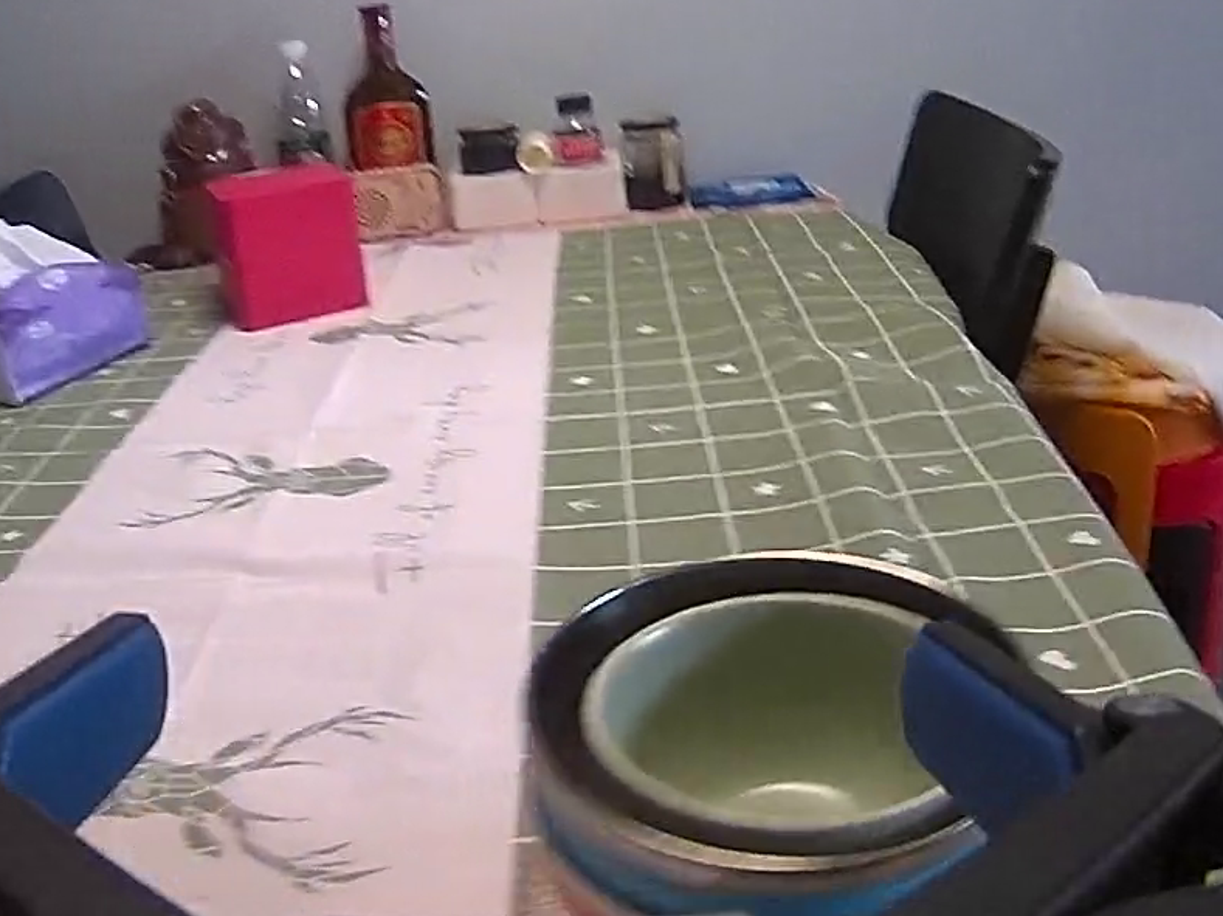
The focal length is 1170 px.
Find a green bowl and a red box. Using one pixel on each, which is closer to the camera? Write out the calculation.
Green bowl: at (741, 712), depth ~ 30.4 cm
Red box: at (285, 228), depth ~ 99.5 cm
Compare the depths: 30.4 < 99.5
Closer: green bowl
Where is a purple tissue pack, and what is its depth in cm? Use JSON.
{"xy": [70, 320], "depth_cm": 91.7}
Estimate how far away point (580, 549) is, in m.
0.586
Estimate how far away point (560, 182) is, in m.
1.259
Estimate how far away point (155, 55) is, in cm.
132.8
